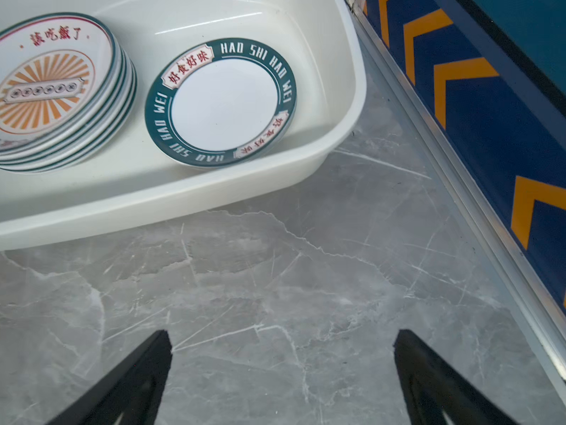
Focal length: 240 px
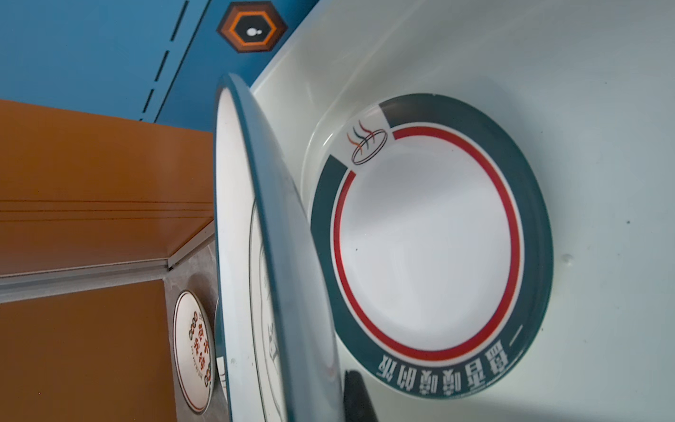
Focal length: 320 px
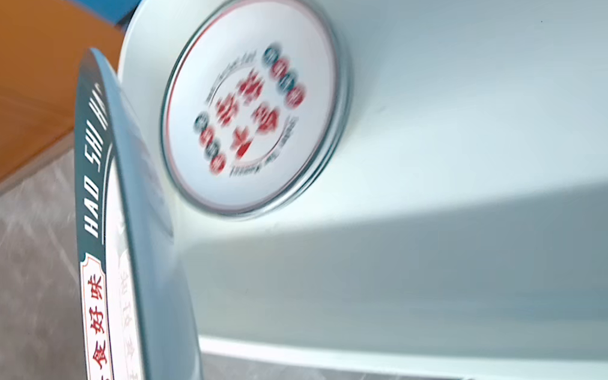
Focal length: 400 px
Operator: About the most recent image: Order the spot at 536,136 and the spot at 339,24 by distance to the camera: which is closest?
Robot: The spot at 536,136
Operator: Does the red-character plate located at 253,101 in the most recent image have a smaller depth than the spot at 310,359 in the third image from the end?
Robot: Nope
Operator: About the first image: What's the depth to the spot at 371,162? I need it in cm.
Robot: 27.1 centimetres
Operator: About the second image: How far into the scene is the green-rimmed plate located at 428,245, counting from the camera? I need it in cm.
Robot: 23.7 centimetres
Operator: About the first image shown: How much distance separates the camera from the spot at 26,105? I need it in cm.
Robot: 27.8 centimetres
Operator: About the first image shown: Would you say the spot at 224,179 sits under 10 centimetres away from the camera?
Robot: Nope
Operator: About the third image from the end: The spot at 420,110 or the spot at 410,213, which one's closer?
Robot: The spot at 410,213
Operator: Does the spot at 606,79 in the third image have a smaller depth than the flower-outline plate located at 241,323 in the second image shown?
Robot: Nope
